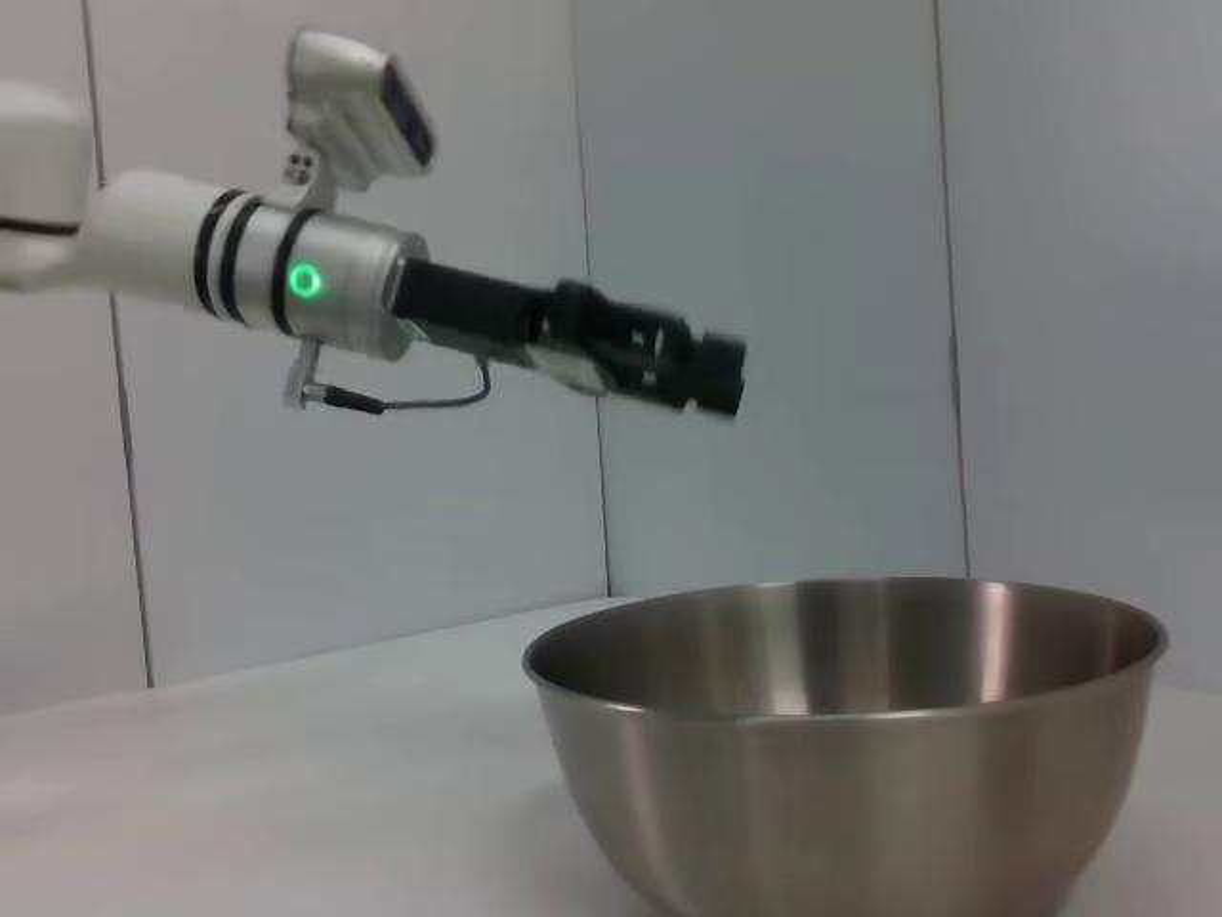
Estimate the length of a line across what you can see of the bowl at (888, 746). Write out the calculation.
Real size ~ 17.1 cm
Edges: (556, 747), (1138, 747)
Size in pixels = 1138 - 556 = 582 px
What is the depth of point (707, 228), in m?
0.893
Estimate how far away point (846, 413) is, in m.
0.799
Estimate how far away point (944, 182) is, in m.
0.714
